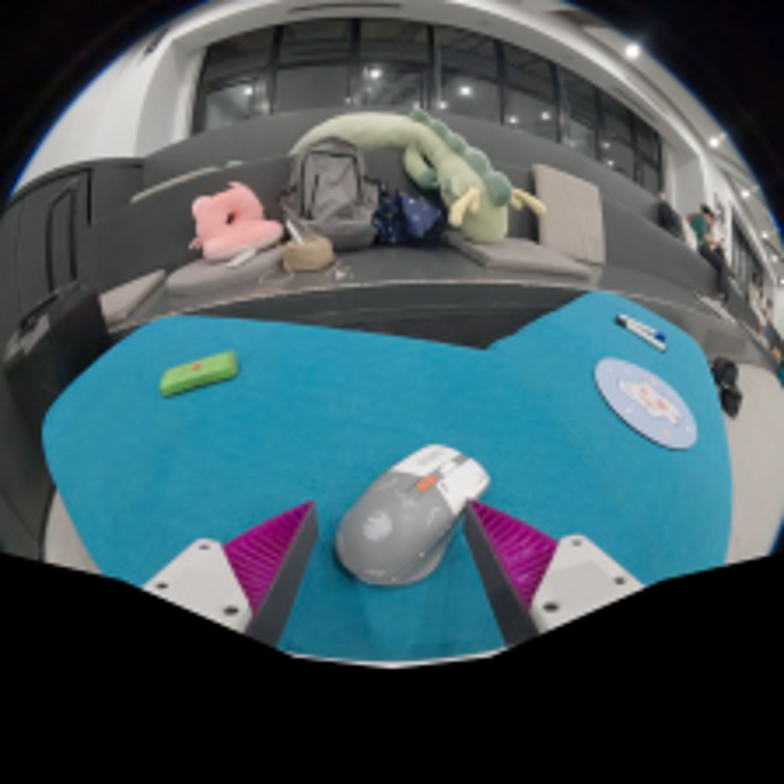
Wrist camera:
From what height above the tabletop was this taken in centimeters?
19.9 cm
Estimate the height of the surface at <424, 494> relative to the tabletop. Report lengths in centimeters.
5.9 cm
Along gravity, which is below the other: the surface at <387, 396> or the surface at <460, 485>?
the surface at <387, 396>
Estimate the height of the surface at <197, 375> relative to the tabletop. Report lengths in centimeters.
2.0 cm
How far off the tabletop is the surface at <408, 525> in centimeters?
5.5 cm
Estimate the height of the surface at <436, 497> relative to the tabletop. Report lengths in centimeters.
5.7 cm
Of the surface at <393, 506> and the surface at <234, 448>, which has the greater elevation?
the surface at <393, 506>
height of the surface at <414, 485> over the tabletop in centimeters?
5.9 cm
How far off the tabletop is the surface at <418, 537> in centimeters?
5.0 cm
